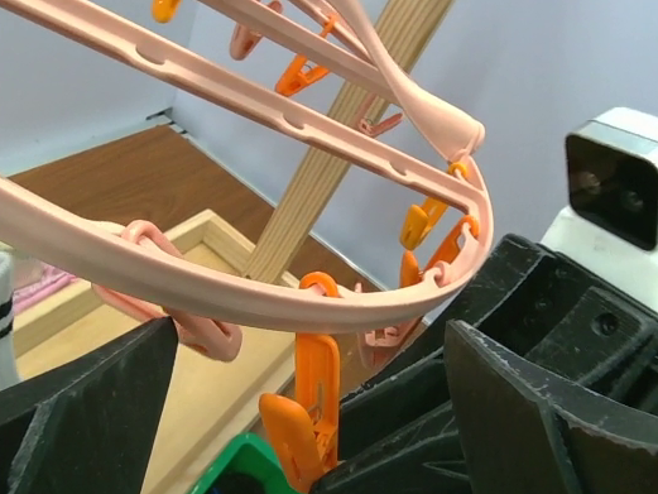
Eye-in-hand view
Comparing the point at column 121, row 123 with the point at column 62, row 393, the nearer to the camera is the point at column 62, row 393.
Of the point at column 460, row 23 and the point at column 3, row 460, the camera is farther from the point at column 460, row 23.
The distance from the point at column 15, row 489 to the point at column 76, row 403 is 2 cm.
